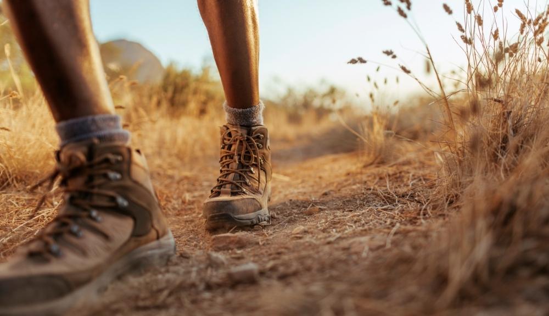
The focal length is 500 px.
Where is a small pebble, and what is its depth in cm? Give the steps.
Location: (231, 240)
Edge pixels: (211, 243), (253, 238)
Size in pixels = sqrt((253 - 211)^2 + (243 - 238)^2) = 42 px
Actual size: about 6.9 cm
Distance from the camera = focal length * actual size / size in pixels = 500 * 6.9 / 42 = 82.1 cm
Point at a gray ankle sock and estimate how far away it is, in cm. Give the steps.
Location: (93, 129)
Edge pixels: (56, 129), (129, 132)
Size in pixels = sqrt((129 - 56)^2 + (132 - 129)^2) = 73 px
Actual size: about 9.9 cm
Distance from the camera = focal length * actual size / size in pixels = 500 * 9.9 / 73 = 67.8 cm
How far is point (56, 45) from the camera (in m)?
0.66
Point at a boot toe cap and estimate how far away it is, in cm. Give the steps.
Location: (231, 206)
Edge pixels: (203, 208), (261, 205)
Size in pixels = sqrt((261 - 203)^2 + (208 - 205)^2) = 58 px
Actual size: about 10.1 cm
Distance from the camera = focal length * actual size / size in pixels = 500 * 10.1 / 58 = 87.1 cm
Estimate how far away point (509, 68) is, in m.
0.89
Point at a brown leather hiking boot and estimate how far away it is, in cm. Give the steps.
Location: (241, 179)
Edge pixels: (231, 226), (253, 126)
Size in pixels = sqrt((253 - 231)^2 + (226 - 126)^2) = 102 px
Actual size: about 19.2 cm
Distance from the camera = focal length * actual size / size in pixels = 500 * 19.2 / 102 = 94.1 cm
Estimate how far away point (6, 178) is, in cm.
114.0
